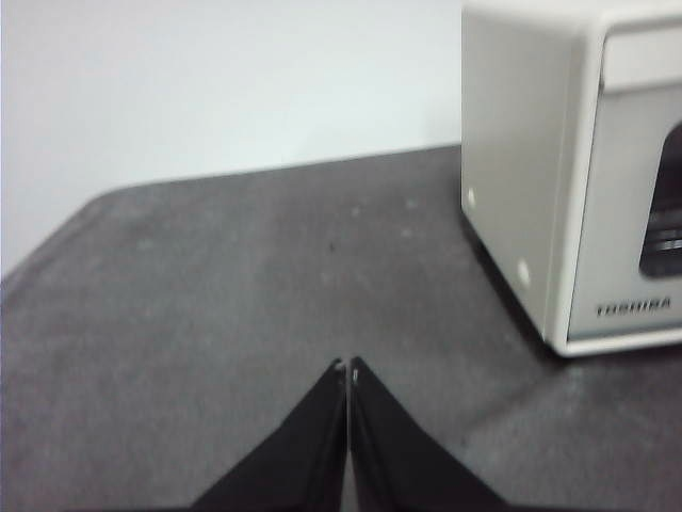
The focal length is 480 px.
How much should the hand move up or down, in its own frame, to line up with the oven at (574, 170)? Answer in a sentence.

It's 31 millimeters up.

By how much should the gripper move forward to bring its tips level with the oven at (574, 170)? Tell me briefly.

Around 114 millimeters forward.

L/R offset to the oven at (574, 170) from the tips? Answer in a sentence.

It's 101 millimeters to the right.

